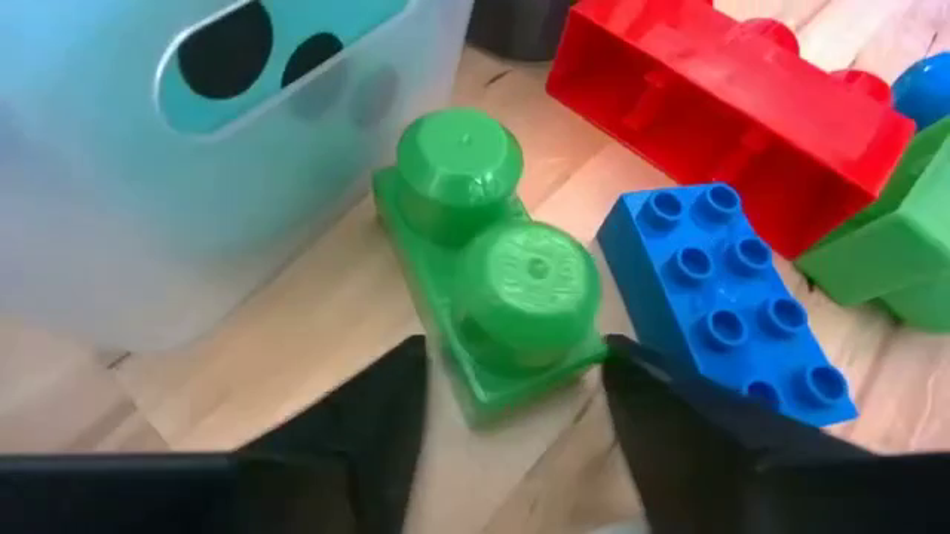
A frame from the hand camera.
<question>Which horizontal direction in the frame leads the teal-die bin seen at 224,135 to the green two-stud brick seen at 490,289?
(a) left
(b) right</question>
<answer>(b)</answer>
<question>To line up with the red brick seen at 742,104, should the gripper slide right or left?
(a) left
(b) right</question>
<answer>(b)</answer>
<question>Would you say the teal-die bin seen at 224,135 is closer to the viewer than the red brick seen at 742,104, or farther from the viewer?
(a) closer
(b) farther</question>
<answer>(a)</answer>
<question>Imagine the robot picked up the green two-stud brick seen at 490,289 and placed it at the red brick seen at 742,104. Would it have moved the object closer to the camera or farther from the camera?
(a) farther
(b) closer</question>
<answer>(a)</answer>
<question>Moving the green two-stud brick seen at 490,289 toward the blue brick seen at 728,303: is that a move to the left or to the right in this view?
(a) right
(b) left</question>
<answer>(a)</answer>
